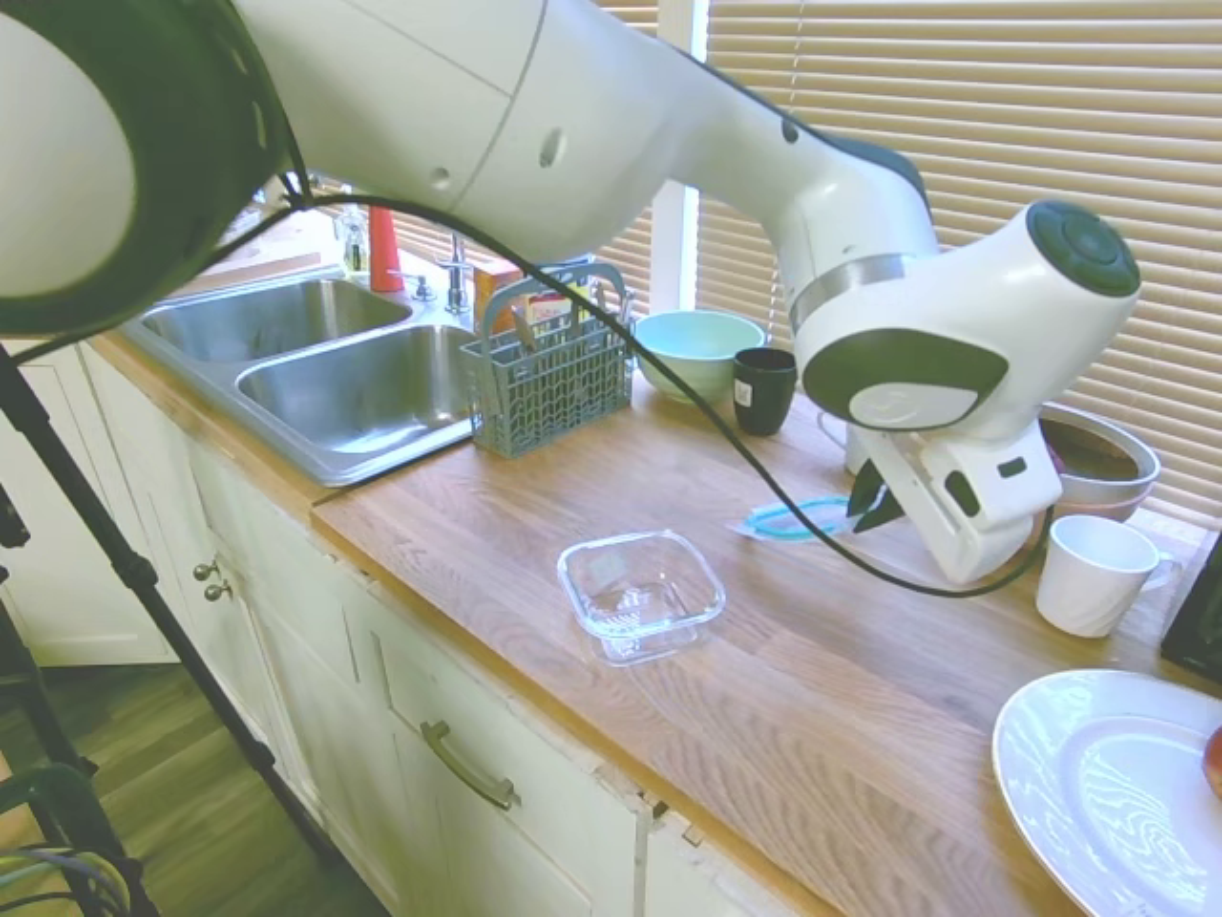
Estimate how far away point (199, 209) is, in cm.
21.1
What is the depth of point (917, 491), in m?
0.562
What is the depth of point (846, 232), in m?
0.424
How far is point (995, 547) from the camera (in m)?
0.502
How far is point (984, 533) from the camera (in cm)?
49.6
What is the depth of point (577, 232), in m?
0.302
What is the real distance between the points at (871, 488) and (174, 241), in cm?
54.9
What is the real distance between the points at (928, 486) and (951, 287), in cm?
20.0
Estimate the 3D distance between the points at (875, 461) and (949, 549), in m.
0.099
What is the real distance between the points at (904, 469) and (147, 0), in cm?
52.1
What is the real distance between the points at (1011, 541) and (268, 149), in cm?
48.5
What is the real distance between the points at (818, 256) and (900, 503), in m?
0.253
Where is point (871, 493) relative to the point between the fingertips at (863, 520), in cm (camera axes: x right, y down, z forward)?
-0.9, -2.6, -4.5
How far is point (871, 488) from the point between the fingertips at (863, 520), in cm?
5.8
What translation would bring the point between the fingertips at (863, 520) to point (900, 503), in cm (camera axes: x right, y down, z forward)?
0.2, -2.0, -8.1
